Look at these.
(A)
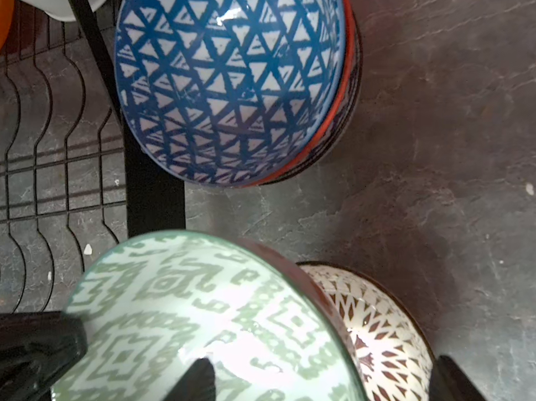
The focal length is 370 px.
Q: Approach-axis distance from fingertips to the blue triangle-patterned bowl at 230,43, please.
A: about 160 mm
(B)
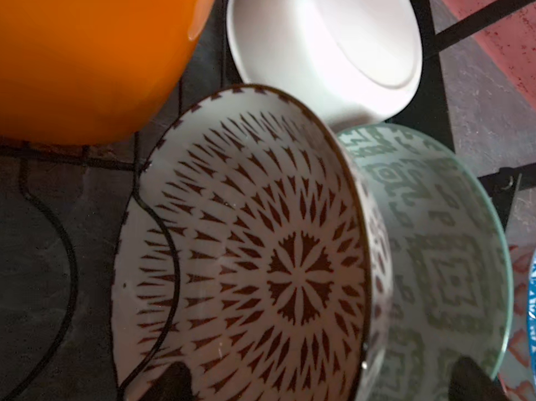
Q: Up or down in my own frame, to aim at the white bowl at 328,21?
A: up
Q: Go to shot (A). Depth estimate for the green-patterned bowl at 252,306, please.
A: about 156 mm
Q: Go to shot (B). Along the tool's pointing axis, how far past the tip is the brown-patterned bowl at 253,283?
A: about 58 mm
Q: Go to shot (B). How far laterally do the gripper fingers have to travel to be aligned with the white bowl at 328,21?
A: right by 7 mm
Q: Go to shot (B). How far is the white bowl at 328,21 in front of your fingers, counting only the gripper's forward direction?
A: about 112 mm
